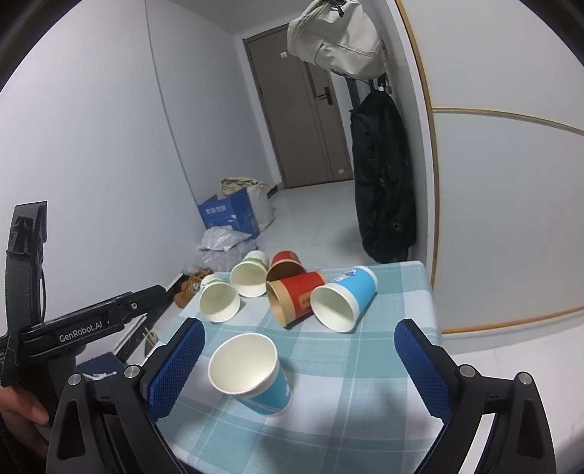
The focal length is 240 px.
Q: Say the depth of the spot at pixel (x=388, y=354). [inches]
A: Maybe 9 in.
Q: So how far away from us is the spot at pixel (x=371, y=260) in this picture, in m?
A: 1.15 m.
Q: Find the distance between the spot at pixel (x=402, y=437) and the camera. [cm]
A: Estimated at 14 cm.
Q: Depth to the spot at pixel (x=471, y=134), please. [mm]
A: Around 297 mm.
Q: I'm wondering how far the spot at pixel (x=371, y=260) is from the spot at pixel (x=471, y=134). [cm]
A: Estimated: 91 cm.
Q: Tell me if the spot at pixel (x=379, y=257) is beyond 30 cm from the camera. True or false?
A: True.
